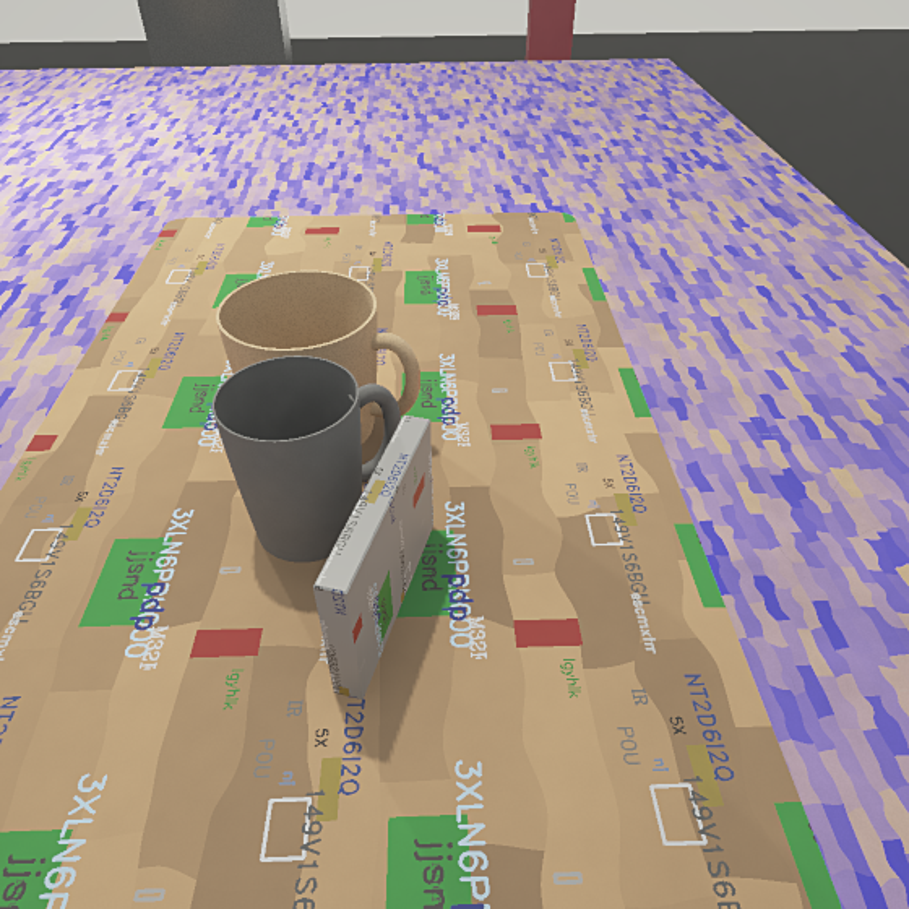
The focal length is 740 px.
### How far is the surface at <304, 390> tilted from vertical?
3 deg

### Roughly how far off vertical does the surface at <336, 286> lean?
2 deg

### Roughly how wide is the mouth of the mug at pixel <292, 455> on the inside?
7.2 cm

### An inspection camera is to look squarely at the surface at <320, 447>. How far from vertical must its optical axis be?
88 deg

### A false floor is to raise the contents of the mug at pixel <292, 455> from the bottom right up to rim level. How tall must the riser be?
9.2 cm

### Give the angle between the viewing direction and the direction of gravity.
49 deg

